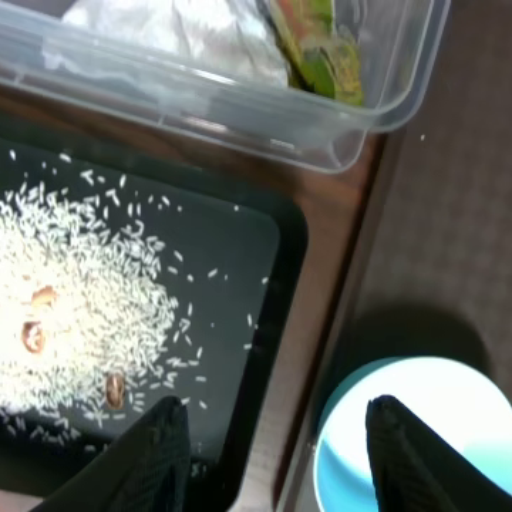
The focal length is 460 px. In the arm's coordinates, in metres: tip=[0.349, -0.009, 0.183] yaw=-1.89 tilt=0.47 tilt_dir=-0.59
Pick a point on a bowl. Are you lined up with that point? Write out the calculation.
Bowl: pixel (445, 391)
Spot straight below the gripper: (230, 311)
Gap right in the picture ≈ 0.133 m
Gap up in the picture ≈ -0.049 m
Picture right, in the arm's axes = (cos(yaw), sin(yaw)) = (cos(-1.89), sin(-1.89)) = (-0.314, -0.949)
Picture up, in the arm's axes = (-sin(yaw), cos(yaw)) = (0.949, -0.314)
Move = gap right × picture right + gap up × picture up = 0.133 × (-0.314, -0.949) + (-0.049) × (0.949, -0.314) = (-0.088, -0.111) m
Target = tip + move = (0.349, -0.009) + (-0.088, -0.111) = (0.261, -0.120) m
Distance to move = √((-0.088)² + (-0.111)²) = 0.142 m
Lined up (within 0.02 m)? 0.142 ≥ 0.02, so no
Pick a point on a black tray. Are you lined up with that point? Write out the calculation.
Black tray: pixel (236, 233)
Spot straight below the gripper: (230, 311)
Gap right in the picture ≈ 0.004 m
Gap up in the picture ≈ 0.048 m
Picture right, in the arm's axes = (cos(yaw), sin(yaw)) = (cos(-1.89), sin(-1.89)) = (-0.314, -0.949)
Picture up, in the arm's axes = (-sin(yaw), cos(yaw)) = (0.949, -0.314)
Move = gap right × picture right + gap up × picture up = 0.004 × (-0.314, -0.949) + 0.048 × (0.949, -0.314) = (0.044, -0.019) m
Target = tip + move = (0.349, -0.009) + (0.044, -0.019) = (0.393, -0.028) m
Distance to move = √(0.044² + (-0.019)²) = 0.048 m
Lined up (within 0.02 m)? 0.048 ≥ 0.02, so no
